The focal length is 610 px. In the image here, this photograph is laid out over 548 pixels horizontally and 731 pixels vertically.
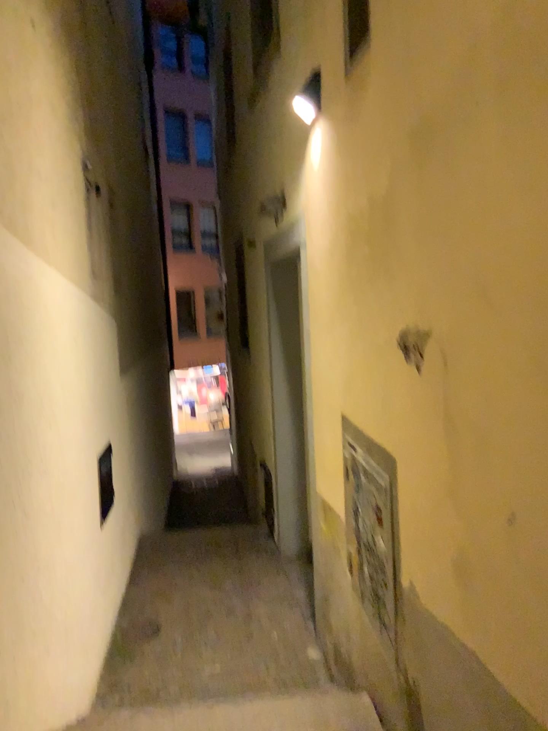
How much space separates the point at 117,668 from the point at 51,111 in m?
3.50

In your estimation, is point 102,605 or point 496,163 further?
point 102,605

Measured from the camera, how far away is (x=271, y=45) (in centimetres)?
453

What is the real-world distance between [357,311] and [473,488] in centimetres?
115

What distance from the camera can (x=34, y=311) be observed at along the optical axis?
264cm

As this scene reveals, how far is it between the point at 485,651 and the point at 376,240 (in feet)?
4.45

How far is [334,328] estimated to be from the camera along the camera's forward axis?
302 cm

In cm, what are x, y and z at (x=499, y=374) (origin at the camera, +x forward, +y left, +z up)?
(130, -49, -4)

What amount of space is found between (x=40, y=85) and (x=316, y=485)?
2630 mm

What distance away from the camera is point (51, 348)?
296cm

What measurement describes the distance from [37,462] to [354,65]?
2076 mm

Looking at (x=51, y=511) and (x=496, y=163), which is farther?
(x=51, y=511)

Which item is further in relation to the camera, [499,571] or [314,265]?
[314,265]

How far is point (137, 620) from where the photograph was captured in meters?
4.35

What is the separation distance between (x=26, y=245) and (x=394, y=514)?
1846 millimetres

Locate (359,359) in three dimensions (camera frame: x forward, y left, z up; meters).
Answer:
(2.45, -0.35, -0.01)

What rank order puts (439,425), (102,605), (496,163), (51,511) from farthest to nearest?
1. (102,605)
2. (51,511)
3. (439,425)
4. (496,163)

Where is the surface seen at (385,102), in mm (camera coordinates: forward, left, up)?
(1986, -369, 834)

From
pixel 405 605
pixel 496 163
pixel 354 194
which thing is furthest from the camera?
pixel 354 194

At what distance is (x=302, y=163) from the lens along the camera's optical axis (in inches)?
153

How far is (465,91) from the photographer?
138 centimetres

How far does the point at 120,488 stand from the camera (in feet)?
15.9

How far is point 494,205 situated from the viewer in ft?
4.23
